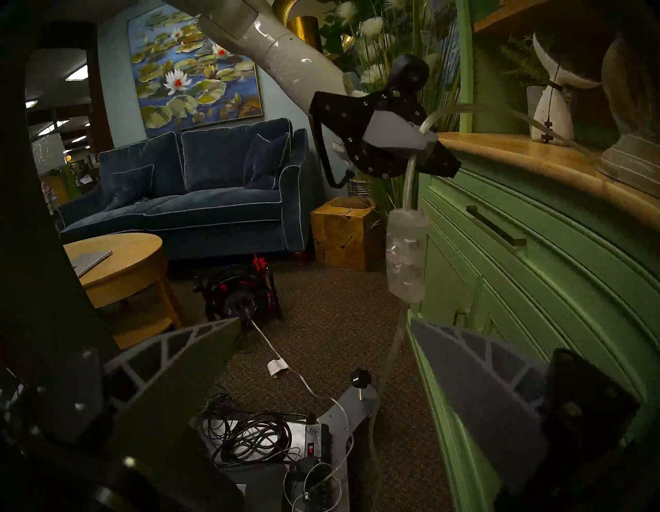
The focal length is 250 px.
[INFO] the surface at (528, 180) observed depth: 31 centimeters
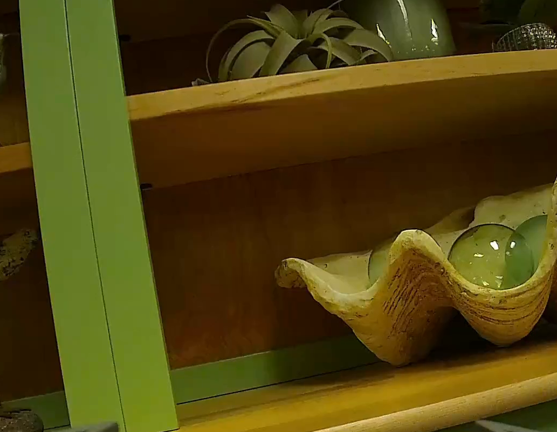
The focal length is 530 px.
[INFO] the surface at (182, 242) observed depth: 80 centimeters
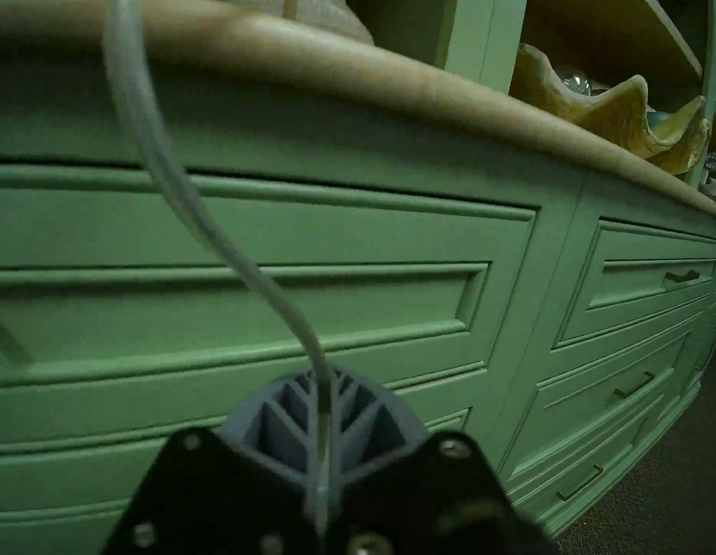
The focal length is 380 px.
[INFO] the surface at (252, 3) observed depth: 14 centimeters
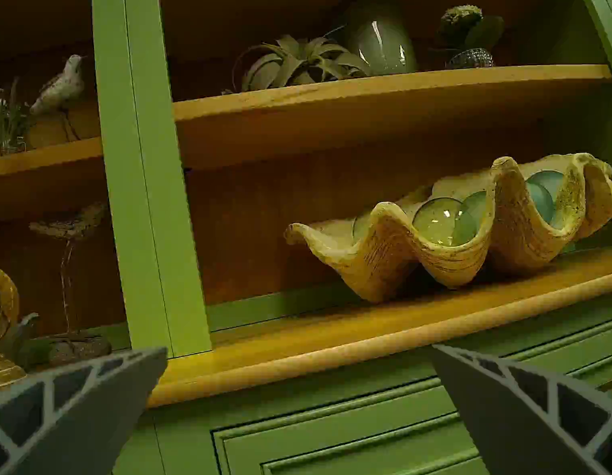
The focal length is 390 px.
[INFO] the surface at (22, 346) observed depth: 60 centimeters
